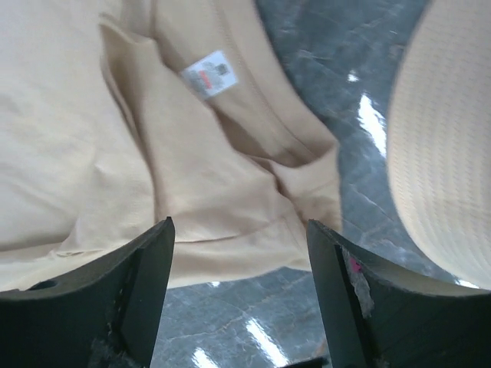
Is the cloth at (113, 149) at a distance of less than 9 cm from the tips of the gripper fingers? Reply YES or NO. NO
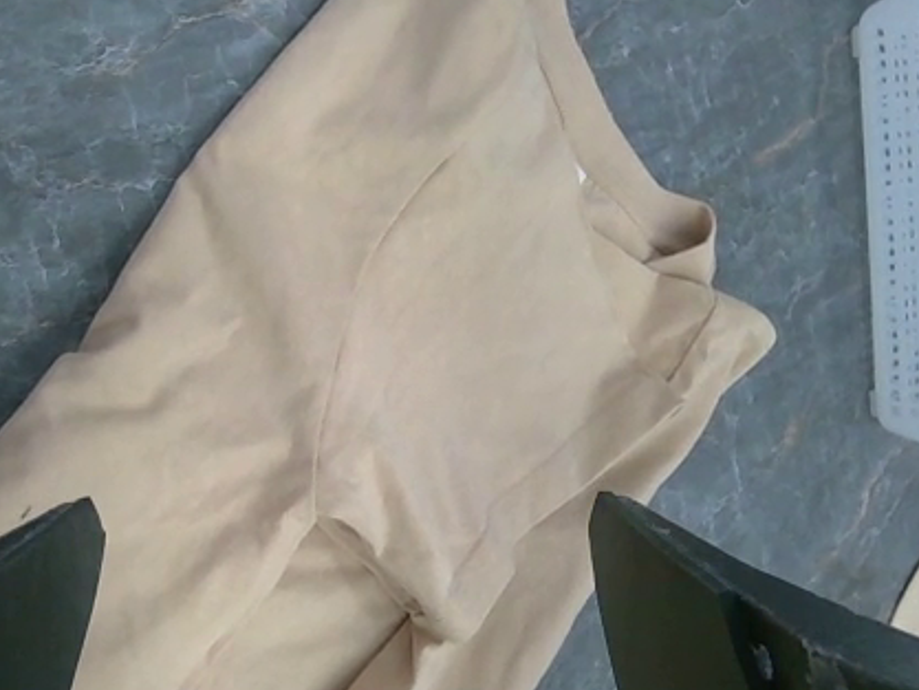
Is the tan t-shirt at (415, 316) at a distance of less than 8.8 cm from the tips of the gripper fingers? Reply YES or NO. NO
